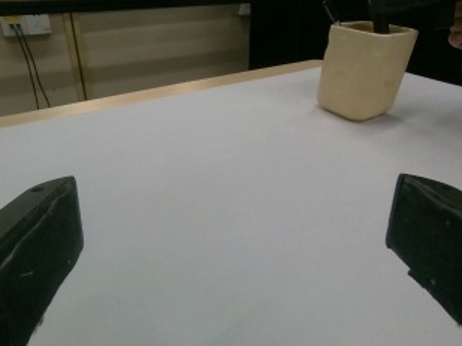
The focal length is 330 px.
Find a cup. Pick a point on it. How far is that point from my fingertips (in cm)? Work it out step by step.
Where the fingertips would meet: pixel (229, 188), depth ≈ 11.4 cm
Cup: pixel (365, 60), depth ≈ 37.9 cm
Forward = object depth − fingertip depth = 37.9 − 11.4 = 26.5 cm
Right of the fingertips ≈ 18.2 cm
Down from the fingertips ≈ -13.2 cm
Straight-line distance = √(forward² + right² + down²) = √(26.5² + 18.2² + (-13.2)²) = 34.8 cm
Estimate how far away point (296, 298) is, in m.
0.20
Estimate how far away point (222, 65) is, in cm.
186.6
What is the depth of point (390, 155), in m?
0.35
